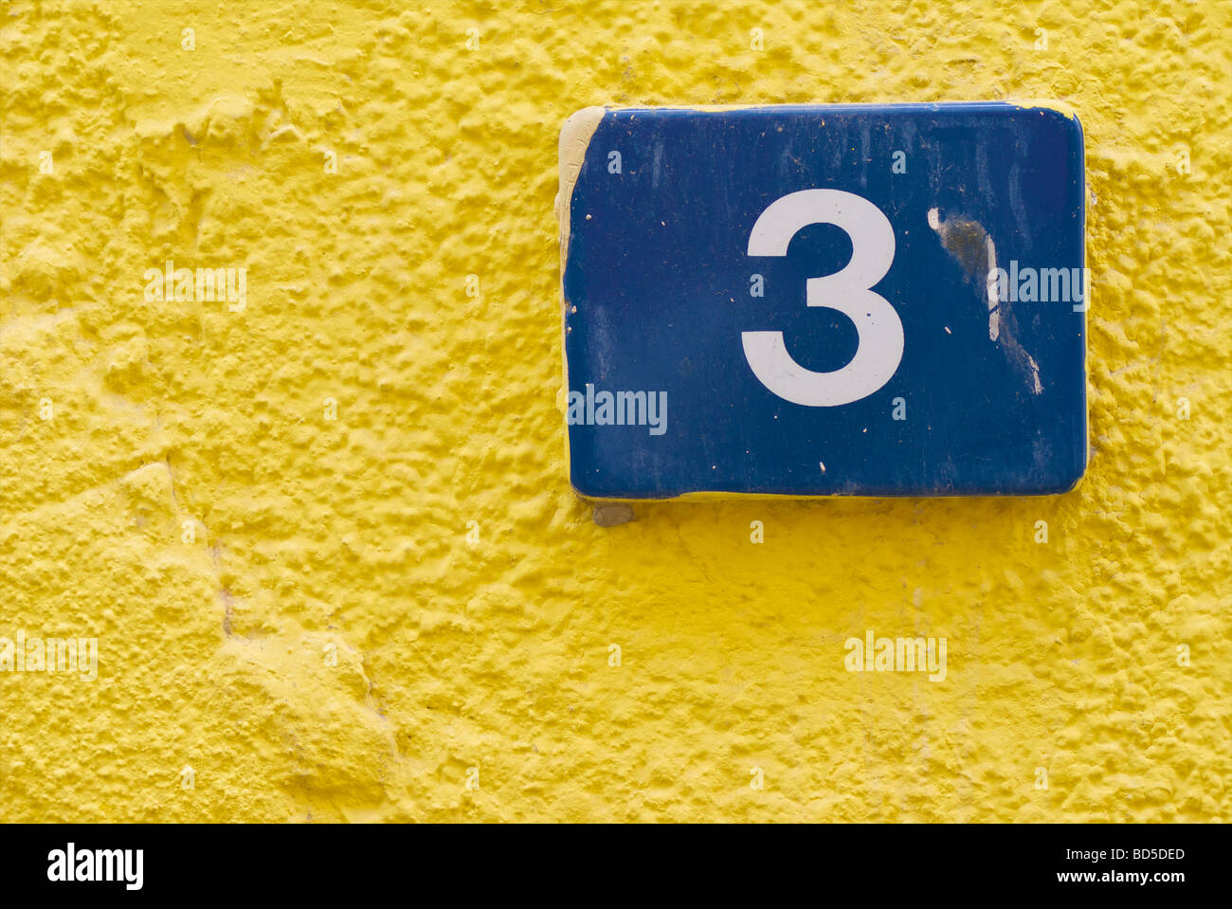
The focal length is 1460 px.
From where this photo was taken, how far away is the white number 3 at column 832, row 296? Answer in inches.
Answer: Depth: 17.8 inches.
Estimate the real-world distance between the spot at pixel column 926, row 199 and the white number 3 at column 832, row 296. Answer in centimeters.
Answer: 4.1 centimeters or so.
